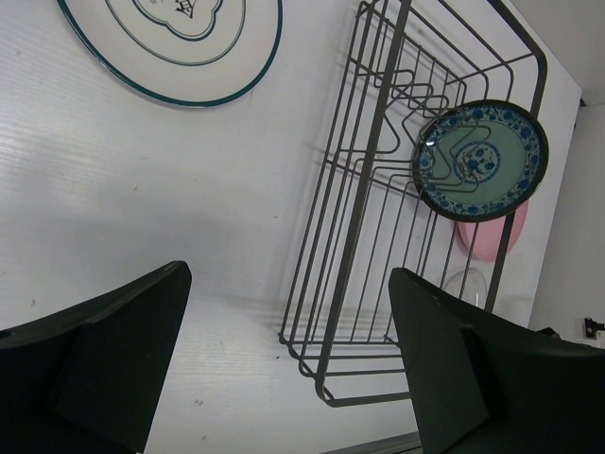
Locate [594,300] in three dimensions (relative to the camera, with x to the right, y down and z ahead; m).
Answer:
(0.600, 0.143, 0.755)

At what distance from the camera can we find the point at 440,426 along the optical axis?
0.09m

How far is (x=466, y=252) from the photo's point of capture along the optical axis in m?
0.59

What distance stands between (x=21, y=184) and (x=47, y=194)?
0.053 ft

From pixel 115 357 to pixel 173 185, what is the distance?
9.46 inches

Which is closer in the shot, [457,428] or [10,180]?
[457,428]

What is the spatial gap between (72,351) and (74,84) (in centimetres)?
25.7

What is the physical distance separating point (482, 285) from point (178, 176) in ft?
1.78

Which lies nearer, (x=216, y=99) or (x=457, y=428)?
(x=457, y=428)

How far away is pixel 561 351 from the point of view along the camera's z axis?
0.06m

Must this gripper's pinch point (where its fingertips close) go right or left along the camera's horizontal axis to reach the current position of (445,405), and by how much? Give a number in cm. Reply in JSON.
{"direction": "right", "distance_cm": 4.2}

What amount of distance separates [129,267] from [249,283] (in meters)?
0.11

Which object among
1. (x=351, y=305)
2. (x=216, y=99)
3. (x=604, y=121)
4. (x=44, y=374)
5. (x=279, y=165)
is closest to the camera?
(x=44, y=374)

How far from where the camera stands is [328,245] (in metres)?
0.43

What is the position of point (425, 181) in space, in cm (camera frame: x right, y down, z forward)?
(15.7, -6.3, 47.2)

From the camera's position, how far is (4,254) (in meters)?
0.26

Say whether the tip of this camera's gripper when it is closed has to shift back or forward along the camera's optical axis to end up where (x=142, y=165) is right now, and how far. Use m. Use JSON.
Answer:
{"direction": "forward", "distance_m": 0.149}

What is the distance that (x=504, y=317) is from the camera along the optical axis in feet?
2.32

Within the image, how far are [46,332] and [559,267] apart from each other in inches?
37.96

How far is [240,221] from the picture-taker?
35.6cm

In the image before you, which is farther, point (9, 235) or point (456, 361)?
point (9, 235)

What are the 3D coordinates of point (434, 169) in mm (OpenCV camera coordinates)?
(166, -77, 468)

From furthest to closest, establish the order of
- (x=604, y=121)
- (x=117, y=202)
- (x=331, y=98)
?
(x=604, y=121) → (x=331, y=98) → (x=117, y=202)

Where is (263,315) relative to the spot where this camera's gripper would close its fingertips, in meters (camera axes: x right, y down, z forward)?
(-0.035, 0.071, 0.236)

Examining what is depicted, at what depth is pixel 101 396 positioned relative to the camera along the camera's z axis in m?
0.09

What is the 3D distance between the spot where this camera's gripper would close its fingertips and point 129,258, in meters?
0.20

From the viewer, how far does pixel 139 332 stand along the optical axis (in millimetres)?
107
